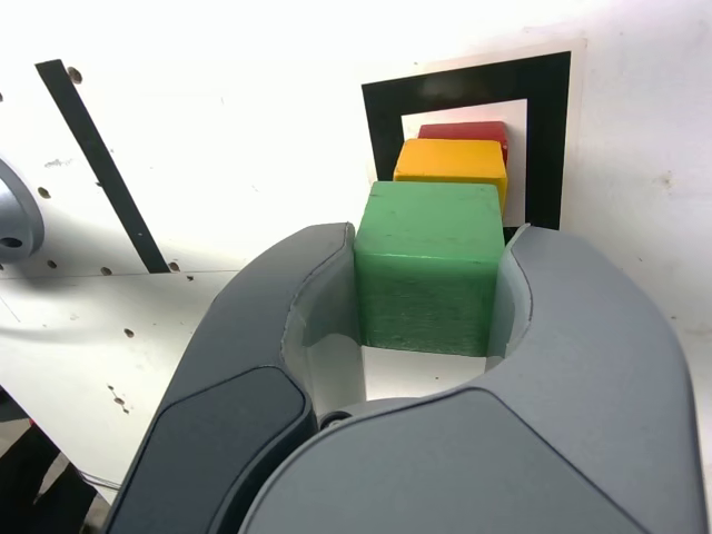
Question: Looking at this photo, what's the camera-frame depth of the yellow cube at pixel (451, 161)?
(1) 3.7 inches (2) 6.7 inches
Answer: 2

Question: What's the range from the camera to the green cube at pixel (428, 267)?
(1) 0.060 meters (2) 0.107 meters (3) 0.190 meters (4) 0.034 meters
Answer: 2

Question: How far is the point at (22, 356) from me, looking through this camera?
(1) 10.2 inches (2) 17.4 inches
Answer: 2

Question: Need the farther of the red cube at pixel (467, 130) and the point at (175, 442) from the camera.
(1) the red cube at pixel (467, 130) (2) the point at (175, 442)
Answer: 1

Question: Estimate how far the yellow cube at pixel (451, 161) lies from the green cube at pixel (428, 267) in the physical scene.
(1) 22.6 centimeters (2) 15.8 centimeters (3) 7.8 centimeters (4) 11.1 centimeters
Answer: 3

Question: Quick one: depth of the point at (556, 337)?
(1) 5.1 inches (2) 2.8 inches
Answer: 2

